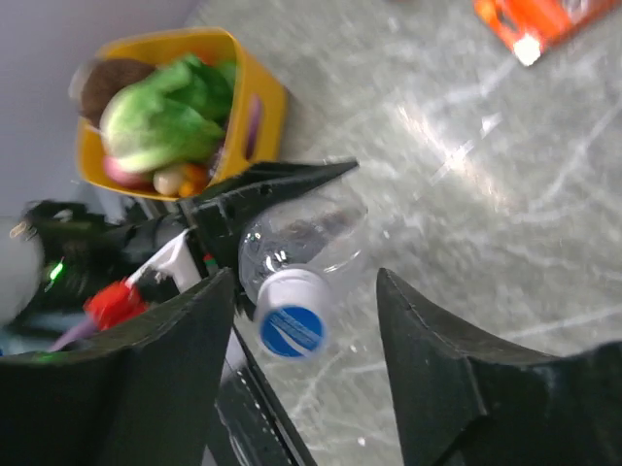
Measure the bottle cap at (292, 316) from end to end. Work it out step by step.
Real span ≈ 3.9 cm
Opposite edges: (281, 357), (306, 267)
Span in pixels = sqrt((306 - 281)^2 + (357 - 267)^2) = 93 px
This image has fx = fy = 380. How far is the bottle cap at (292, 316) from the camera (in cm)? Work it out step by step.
Depth = focal length * real span / span in pixels = 380 * 3.9 / 93 = 15.9 cm
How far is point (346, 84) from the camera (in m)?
0.493
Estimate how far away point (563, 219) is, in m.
0.363
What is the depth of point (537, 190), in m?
0.375
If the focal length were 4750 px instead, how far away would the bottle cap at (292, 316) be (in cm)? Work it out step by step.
Depth = focal length * real span / span in pixels = 4750 * 3.9 / 93 = 199.2 cm
